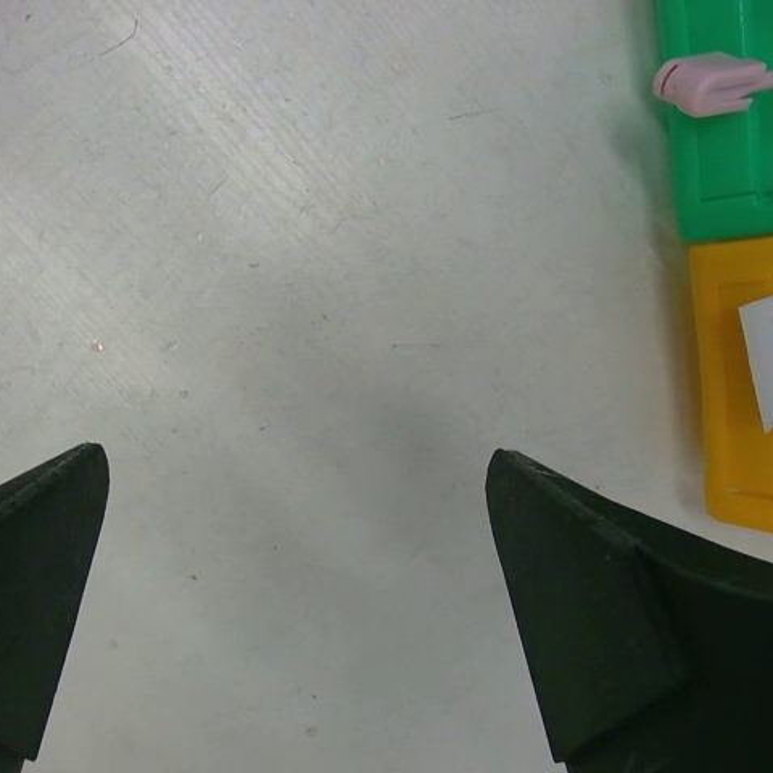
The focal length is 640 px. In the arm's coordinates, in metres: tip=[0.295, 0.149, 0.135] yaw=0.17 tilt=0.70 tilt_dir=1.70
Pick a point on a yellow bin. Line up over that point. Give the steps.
Yellow bin: pixel (735, 272)
Spot straight below the gripper: (288, 373)
Offset right in the picture: about 0.167 m
Offset up in the picture: about 0.047 m
Picture right, in the arm's axes = (cos(yaw), sin(yaw)) = (cos(0.17), sin(0.17)) = (0.986, 0.169)
Picture up, in the arm's axes = (-sin(yaw), cos(yaw)) = (-0.169, 0.986)
Move = offset right * picture right + offset up * picture up = 0.167 * (0.986, 0.169) + 0.047 * (-0.169, 0.986) = (0.157, 0.075) m
Goal = tip + move = (0.295, 0.149) + (0.157, 0.075) = (0.452, 0.224) m
Distance to move = sqrt(0.157^2 + 0.075^2) = 0.174 m
Lined up before moving (within 0.02 m)? 0.174 >= 0.02, so no
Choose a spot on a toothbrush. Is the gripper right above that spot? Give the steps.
Toothbrush: pixel (709, 84)
Spot straight below the gripper: (288, 373)
Offset right in the picture: about 0.137 m
Offset up in the picture: about 0.108 m
Picture right, in the arm's axes = (cos(yaw), sin(yaw)) = (cos(0.17), sin(0.17)) = (0.986, 0.169)
Picture up, in the arm's axes = (-sin(yaw), cos(yaw)) = (-0.169, 0.986)
Move = offset right * picture right + offset up * picture up = 0.137 * (0.986, 0.169) + 0.108 * (-0.169, 0.986) = (0.117, 0.130) m
Goal = tip + move = (0.295, 0.149) + (0.117, 0.130) = (0.412, 0.279) m
Distance to move = sqrt(0.117^2 + 0.130^2) = 0.175 m
Lined up (within 0.02 m)? 0.175 >= 0.02, so no
